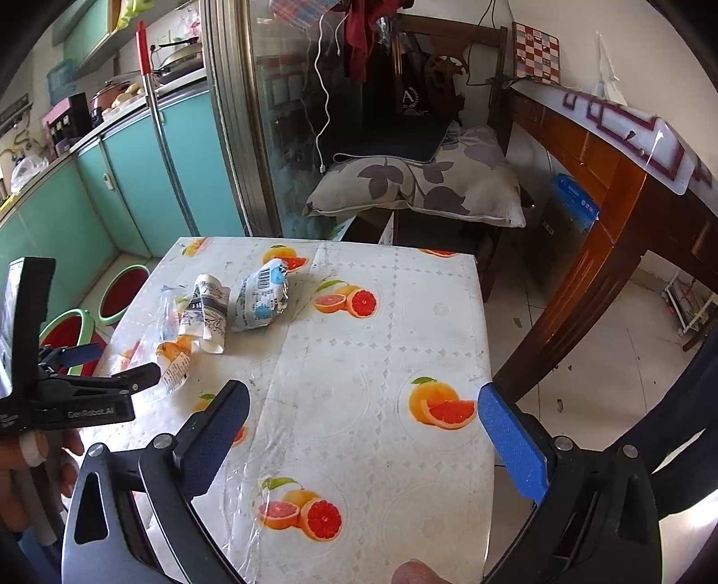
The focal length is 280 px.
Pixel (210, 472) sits 6.9 centimeters from the camera.
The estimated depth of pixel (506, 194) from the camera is 50.7 centimeters.
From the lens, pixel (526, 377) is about 42.8 centimeters away.
